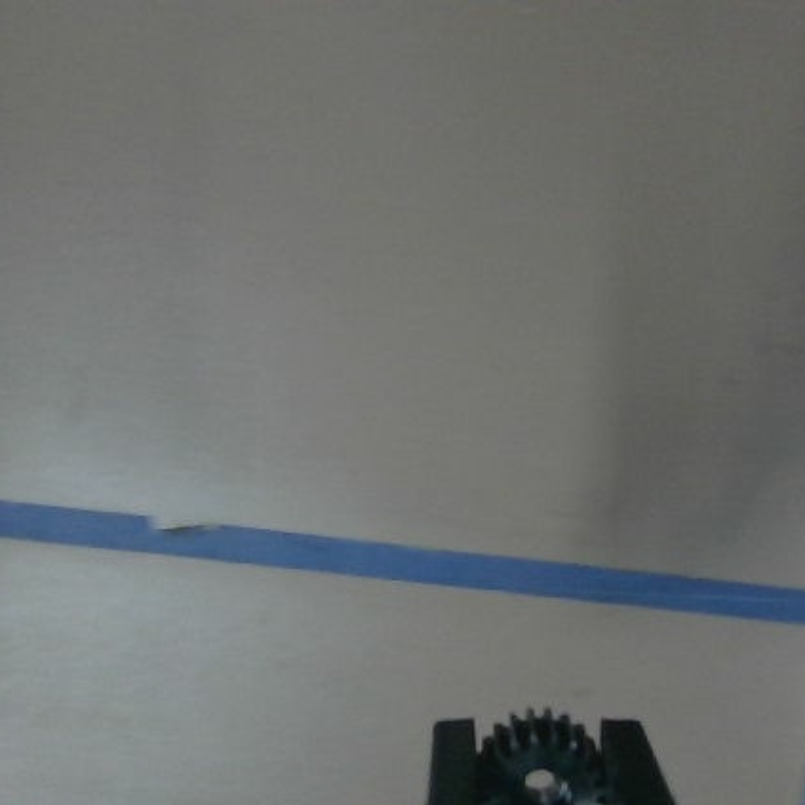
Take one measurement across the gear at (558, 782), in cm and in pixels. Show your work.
True size: about 1.8 cm
Endpoints: (480, 782), (602, 782)
Apparent size = 602 - 480 = 122 px
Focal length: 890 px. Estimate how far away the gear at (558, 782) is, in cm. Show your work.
Depth = focal length * true size / apparent size = 890 * 1.8 / 122 = 13.1 cm
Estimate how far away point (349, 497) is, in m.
0.233
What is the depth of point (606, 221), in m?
0.224
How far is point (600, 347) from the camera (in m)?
0.229
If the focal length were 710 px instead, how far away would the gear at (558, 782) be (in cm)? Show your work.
Depth = focal length * true size / apparent size = 710 * 1.8 / 122 = 10.5 cm
